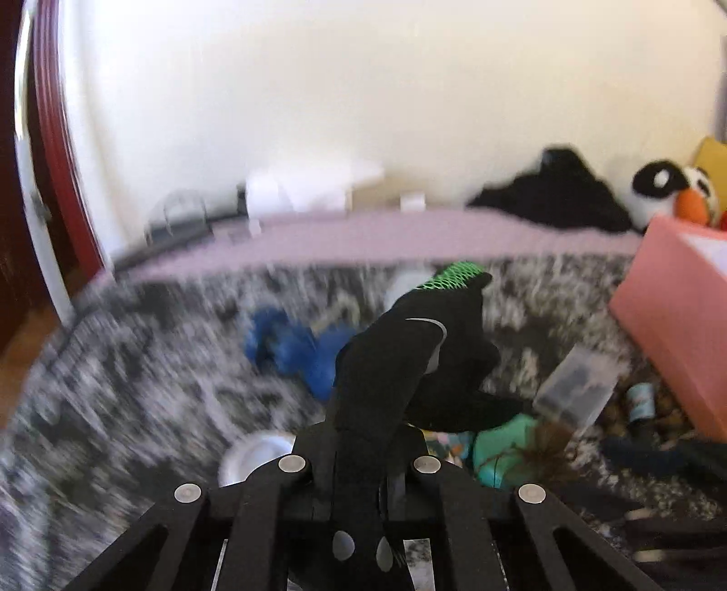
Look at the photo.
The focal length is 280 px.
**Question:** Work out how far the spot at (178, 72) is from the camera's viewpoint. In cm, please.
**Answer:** Roughly 35.7 cm.

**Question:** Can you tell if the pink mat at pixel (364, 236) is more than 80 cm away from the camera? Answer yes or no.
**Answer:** No.

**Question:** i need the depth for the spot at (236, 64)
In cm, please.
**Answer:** Roughly 37.2 cm.

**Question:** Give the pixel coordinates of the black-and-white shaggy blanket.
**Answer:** (136, 387)

